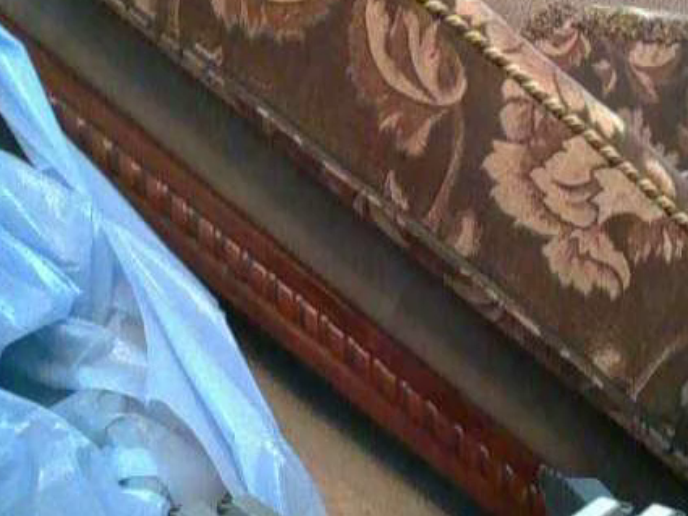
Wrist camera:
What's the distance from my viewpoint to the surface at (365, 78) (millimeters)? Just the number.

564

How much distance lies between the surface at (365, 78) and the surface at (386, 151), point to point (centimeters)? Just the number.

6.1

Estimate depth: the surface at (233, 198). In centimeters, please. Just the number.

69.0

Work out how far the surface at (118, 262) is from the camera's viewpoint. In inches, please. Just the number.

8.7

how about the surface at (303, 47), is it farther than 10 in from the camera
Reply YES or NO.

YES

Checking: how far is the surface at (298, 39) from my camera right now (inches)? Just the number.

22.5

